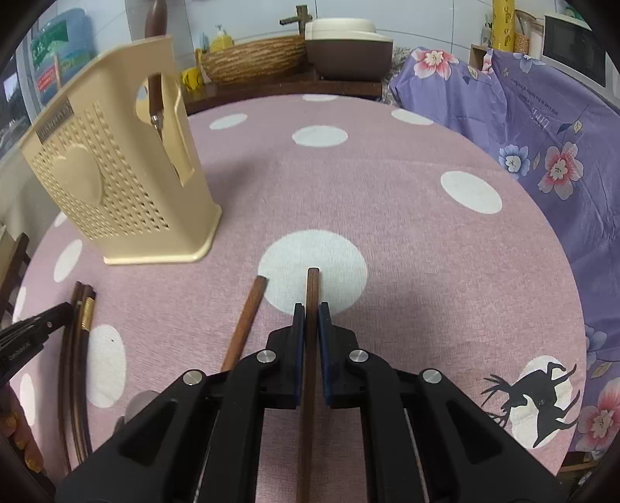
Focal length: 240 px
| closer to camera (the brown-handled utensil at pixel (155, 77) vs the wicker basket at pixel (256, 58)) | the brown-handled utensil |
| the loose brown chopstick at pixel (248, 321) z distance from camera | 13.2 centimeters |
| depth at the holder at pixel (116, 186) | 10.7 centimeters |
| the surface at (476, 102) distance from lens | 43.6 centimeters |
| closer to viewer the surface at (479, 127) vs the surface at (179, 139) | the surface at (179, 139) |
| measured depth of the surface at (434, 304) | 13.2 centimeters |
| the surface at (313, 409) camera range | 10.0 centimeters |
